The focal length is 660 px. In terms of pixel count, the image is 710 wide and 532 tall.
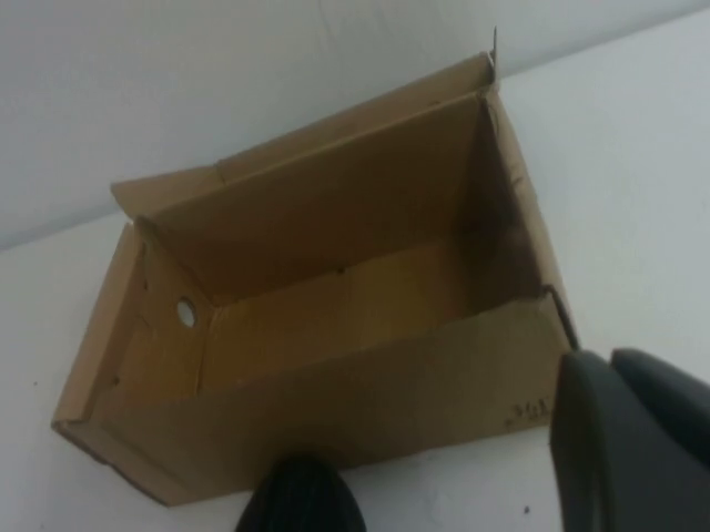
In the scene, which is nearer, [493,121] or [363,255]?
[493,121]

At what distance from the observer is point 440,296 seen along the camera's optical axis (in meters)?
0.54

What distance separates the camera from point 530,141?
0.66 metres

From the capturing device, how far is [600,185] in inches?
22.67

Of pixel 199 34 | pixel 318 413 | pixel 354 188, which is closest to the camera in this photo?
pixel 318 413

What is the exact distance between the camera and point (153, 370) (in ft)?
1.68

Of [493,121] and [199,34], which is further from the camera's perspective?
[199,34]

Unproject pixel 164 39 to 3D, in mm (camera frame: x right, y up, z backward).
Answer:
(-190, 247, -707)

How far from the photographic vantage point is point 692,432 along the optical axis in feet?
0.30

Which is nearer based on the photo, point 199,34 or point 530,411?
point 530,411

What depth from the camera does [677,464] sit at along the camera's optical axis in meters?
0.08

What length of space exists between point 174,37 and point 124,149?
178 millimetres

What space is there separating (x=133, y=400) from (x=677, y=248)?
41.1 centimetres

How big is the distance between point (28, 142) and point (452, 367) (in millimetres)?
675

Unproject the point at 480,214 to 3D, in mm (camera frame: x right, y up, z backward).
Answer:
(113, 50, -557)

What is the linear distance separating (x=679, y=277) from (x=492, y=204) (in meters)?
0.15

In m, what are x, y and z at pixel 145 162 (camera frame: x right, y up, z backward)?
(-0.249, 0.139, -0.837)

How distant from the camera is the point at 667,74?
0.64 m

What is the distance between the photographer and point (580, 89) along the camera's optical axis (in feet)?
2.23

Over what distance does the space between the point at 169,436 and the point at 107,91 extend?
488mm

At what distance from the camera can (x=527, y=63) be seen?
0.70 m

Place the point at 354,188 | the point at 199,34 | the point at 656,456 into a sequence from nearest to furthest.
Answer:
the point at 656,456, the point at 354,188, the point at 199,34

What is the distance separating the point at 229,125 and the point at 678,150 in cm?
47.4
